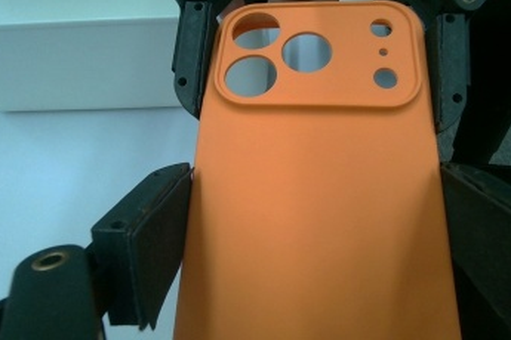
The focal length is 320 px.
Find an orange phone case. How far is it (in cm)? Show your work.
Pixel: (317, 252)
Edges: (196, 170), (439, 170)
Size in the image = 439 - 196 = 243 px
Actual size ≈ 7.0 cm
Distance = focal length × actual size / size in the image = 320 × 7.0 / 243 = 9.2 cm
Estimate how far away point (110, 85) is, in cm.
26.3
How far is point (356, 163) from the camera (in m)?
0.092
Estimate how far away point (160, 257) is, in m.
0.074
